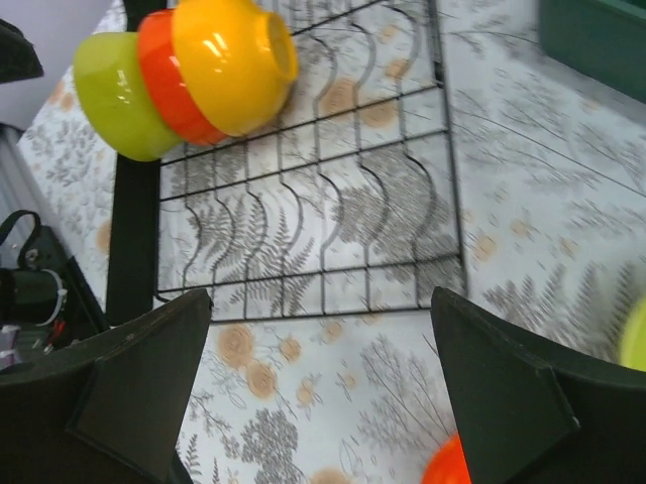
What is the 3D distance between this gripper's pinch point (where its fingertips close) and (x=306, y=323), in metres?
0.187

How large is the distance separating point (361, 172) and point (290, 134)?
8.3 cm

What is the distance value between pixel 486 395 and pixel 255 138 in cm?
33.1

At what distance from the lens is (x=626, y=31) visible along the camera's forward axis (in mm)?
205

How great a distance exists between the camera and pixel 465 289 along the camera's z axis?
28.1 cm

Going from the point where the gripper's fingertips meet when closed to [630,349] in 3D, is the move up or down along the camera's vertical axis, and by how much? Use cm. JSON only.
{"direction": "down", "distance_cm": 3.1}

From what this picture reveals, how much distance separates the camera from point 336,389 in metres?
0.311

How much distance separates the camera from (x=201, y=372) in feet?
1.207

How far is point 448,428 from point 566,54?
0.266 m

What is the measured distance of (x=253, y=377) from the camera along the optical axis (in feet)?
1.128

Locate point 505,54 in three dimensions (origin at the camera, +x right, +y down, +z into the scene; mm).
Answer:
(136, -144, 295)

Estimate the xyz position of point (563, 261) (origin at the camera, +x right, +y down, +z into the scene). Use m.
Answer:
(0.158, 0.010, 0.259)

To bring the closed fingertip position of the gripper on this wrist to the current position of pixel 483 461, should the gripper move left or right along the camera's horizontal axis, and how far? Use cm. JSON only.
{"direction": "right", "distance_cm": 4.2}

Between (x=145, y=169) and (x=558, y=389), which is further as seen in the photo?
(x=145, y=169)

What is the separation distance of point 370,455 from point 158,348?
24.1 centimetres

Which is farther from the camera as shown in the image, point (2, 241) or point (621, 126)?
point (2, 241)

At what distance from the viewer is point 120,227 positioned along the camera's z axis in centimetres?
34.8

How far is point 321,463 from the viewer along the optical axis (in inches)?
12.10

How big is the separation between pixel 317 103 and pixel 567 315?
0.260 metres

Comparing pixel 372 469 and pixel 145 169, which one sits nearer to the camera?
pixel 372 469

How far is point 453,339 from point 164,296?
34.2 cm

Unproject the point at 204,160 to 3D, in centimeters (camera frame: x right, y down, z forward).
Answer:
(-12.2, -8.8, 40.5)

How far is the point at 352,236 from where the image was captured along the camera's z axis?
12.77 inches

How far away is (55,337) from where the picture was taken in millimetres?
458

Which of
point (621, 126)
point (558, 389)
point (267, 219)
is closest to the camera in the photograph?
point (558, 389)

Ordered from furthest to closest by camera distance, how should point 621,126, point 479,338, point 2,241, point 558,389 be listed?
point 2,241 > point 621,126 > point 479,338 > point 558,389

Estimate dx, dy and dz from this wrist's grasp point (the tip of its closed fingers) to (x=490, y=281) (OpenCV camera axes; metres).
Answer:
(0.118, 0.006, 0.127)
